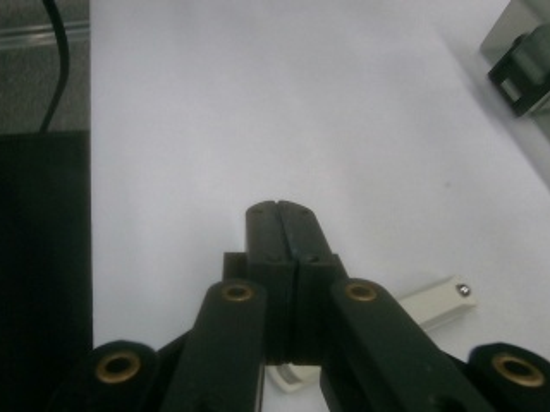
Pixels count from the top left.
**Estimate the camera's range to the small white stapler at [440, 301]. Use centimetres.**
12.7

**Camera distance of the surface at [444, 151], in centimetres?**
16.9

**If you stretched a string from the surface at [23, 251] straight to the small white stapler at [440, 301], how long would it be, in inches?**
6.8

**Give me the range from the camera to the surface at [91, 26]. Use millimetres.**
185

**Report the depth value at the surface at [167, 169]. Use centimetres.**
14.7

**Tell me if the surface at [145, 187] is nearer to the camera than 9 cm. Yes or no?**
No.

